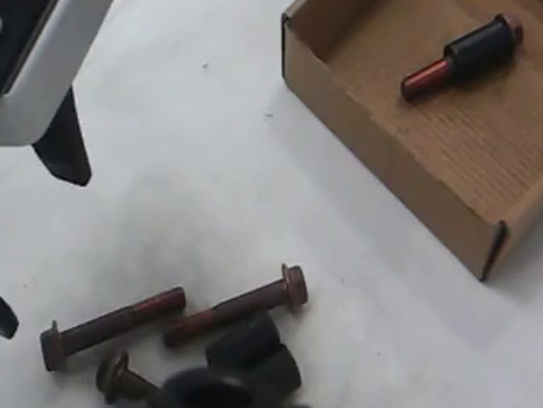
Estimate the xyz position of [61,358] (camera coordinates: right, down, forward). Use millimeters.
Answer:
(-88, 65, 353)

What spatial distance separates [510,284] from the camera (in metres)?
0.363

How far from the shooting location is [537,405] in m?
0.340

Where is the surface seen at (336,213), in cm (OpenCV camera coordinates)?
(2.9, 0.4, 39.0)

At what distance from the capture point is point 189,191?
1.303 feet

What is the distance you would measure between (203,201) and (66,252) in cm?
6.6

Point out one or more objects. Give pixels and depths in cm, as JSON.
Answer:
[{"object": "brown corrugated cardboard box", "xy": [388, 167], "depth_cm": 37.8}, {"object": "black sleeve", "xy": [245, 343], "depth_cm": 34.0}]

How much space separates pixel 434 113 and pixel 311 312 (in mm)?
115

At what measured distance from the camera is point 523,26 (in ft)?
1.388

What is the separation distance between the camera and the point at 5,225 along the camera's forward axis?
38.5 cm

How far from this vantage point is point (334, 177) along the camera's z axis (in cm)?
39.8

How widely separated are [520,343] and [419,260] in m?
0.053

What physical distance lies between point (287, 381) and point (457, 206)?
0.097 meters

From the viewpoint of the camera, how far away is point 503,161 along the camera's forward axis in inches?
15.48

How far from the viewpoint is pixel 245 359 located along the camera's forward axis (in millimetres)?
338
